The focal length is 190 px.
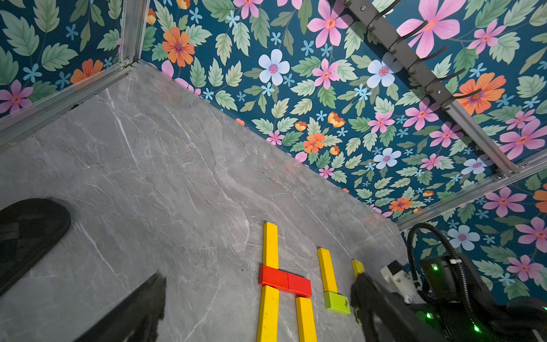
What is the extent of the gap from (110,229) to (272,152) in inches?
17.24

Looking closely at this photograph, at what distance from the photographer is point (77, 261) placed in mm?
231

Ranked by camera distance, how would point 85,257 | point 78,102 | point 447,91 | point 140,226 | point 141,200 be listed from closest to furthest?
1. point 85,257
2. point 140,226
3. point 141,200
4. point 78,102
5. point 447,91

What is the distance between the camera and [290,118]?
0.608 meters

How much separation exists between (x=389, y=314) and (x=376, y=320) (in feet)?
0.042

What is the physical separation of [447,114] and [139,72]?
859mm

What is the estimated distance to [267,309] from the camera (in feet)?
1.072

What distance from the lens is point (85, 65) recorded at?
1.312 ft

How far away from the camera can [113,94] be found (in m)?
0.399

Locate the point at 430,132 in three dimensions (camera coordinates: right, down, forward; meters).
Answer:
(0.487, -0.112, 0.634)

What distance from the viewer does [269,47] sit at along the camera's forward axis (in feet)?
1.643

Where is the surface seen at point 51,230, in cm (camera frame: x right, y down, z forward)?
(-25.5, 6.4, 21.1)

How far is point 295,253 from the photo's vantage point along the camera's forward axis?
446 millimetres

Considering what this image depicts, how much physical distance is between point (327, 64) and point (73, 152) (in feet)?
1.849

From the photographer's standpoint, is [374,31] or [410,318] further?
[374,31]

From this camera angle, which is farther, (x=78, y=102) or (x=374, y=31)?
(x=374, y=31)

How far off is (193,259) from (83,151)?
0.244 metres

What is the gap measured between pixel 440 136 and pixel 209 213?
72.6cm

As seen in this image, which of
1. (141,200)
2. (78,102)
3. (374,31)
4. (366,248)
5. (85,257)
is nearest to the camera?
(85,257)

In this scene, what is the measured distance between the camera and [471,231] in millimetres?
752

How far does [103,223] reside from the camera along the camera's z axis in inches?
10.48

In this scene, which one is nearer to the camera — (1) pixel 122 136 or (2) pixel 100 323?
(2) pixel 100 323

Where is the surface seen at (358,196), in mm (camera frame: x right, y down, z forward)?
(334, 97, 793)
